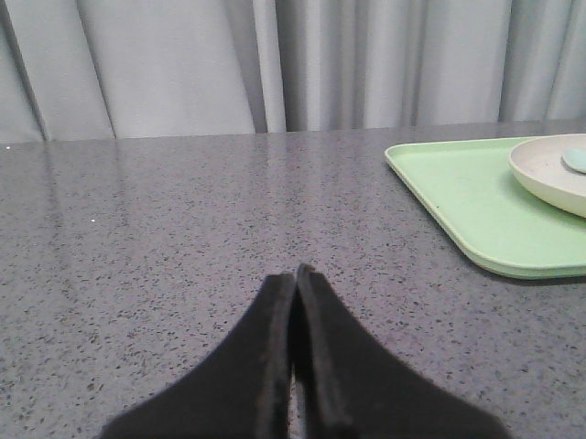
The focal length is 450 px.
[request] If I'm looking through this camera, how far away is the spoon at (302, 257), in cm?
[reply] I don't see a spoon.
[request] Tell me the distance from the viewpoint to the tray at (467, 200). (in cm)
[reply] 38.5 cm
